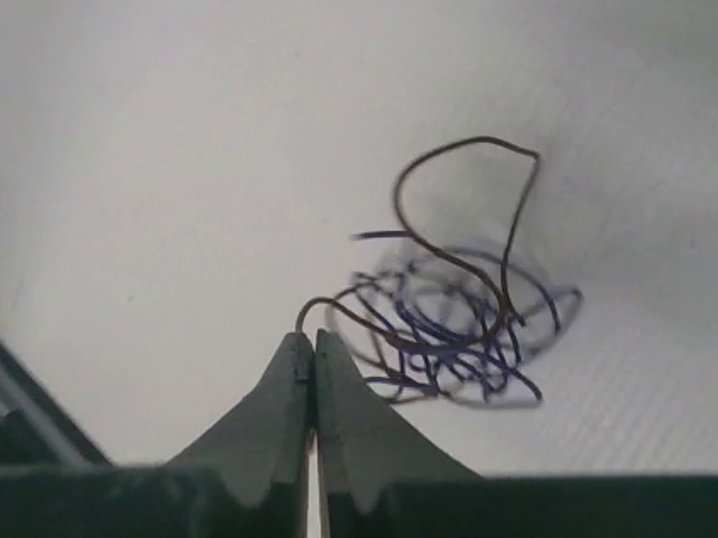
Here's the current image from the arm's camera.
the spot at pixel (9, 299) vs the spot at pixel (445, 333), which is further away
The spot at pixel (9, 299) is the more distant one.

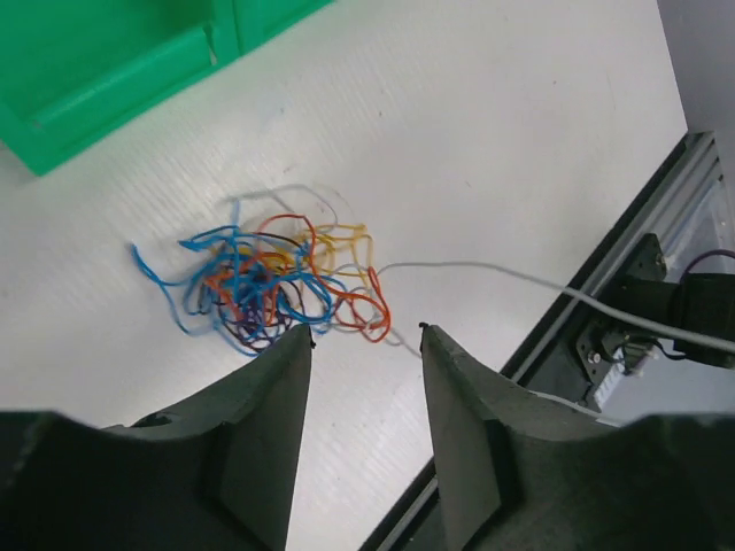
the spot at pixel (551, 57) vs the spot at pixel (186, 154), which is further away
The spot at pixel (551, 57) is the more distant one.

